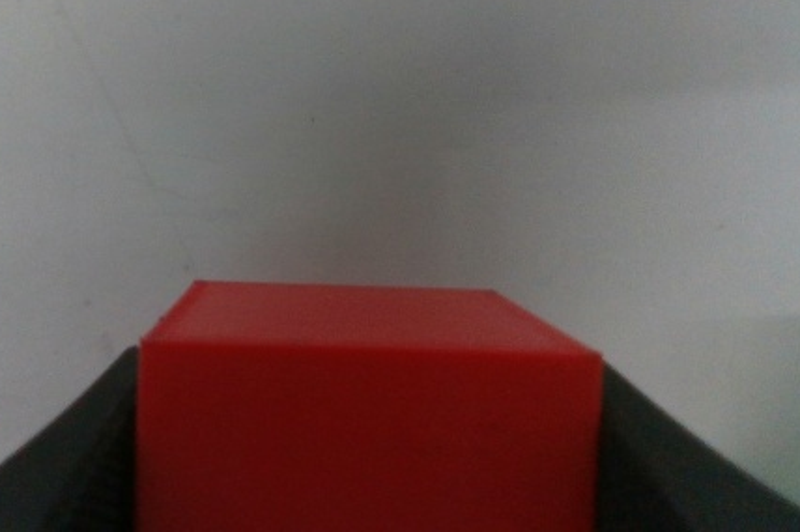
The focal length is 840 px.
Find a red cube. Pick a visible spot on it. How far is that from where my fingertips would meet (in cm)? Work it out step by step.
Where the fingertips would meet: pixel (348, 419), depth ≈ 11.9 cm
Red cube: pixel (357, 409), depth ≈ 9.8 cm
Forward = object depth − fingertip depth = 9.8 − 11.9 = -2.1 cm
Right of the fingertips ≈ 0.0 cm
Down from the fingertips ≈ -0.7 cm
Distance = √(forward² + right² + down²) = √((-2.1)² + 0.0² + (-0.7)²) = 2.2 cm
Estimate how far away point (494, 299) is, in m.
0.161
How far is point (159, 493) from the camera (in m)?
0.097
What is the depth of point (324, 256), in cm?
17.5
